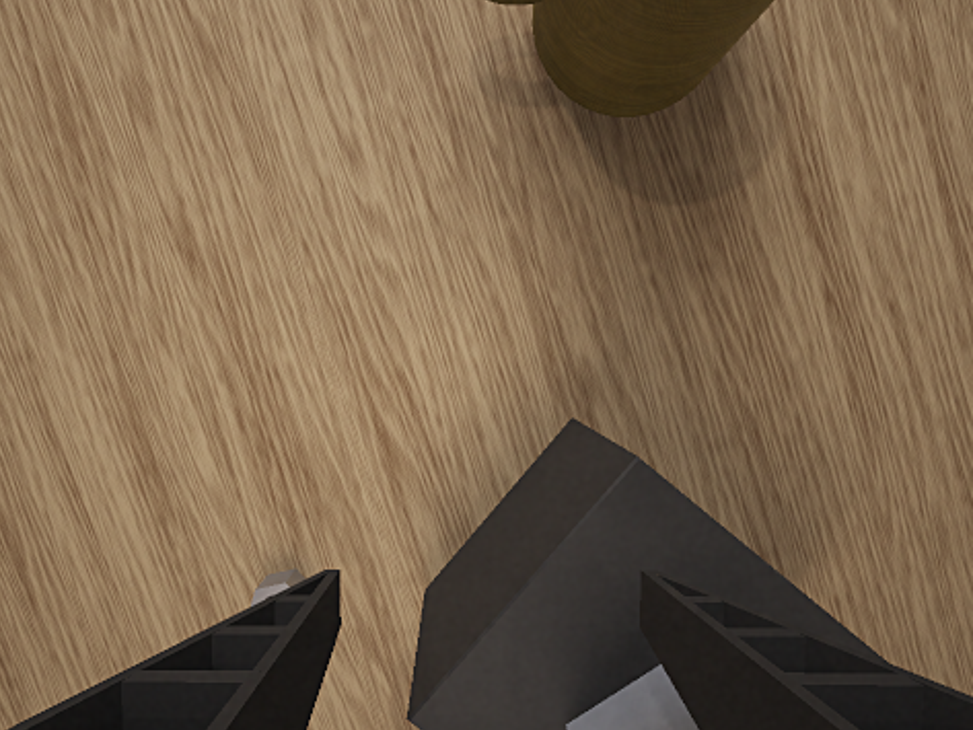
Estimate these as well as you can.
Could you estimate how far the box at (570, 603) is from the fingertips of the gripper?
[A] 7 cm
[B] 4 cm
B
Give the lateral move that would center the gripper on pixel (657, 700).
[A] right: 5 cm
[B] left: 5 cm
A
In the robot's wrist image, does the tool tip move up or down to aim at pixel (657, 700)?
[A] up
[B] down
B
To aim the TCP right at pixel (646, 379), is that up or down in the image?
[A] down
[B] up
B
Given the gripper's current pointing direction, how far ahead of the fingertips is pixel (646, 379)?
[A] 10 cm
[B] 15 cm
A
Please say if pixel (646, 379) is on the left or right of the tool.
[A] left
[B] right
B
